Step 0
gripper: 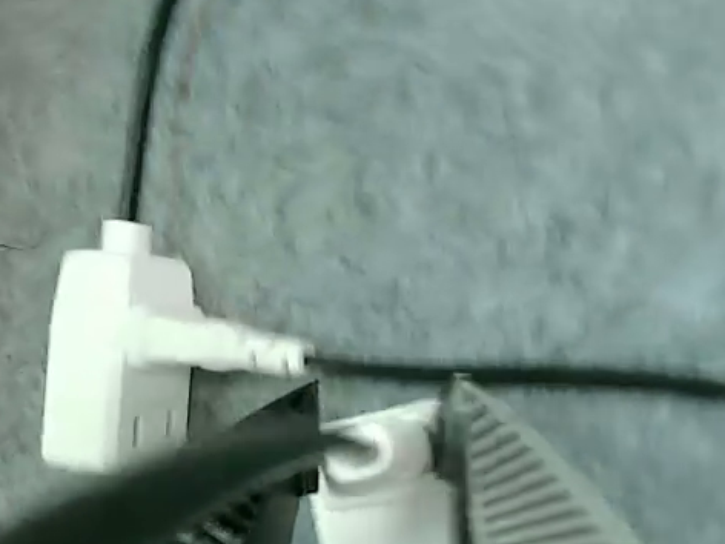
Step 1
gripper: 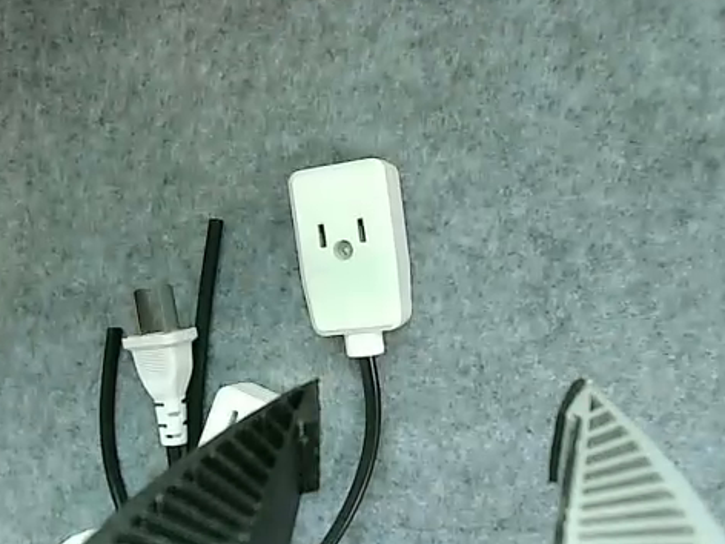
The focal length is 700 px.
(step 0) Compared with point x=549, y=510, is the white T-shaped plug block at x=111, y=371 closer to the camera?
no
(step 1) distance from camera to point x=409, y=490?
The depth is 8.1 in.
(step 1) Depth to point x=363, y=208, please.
Point x=363, y=208 sits about 7.5 in away.
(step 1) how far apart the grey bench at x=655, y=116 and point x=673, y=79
It's about 0.4 in.
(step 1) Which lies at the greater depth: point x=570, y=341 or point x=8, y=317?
Point x=8, y=317 sits farther back.
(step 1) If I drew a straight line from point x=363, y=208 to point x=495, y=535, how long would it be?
Roughly 4.0 in.
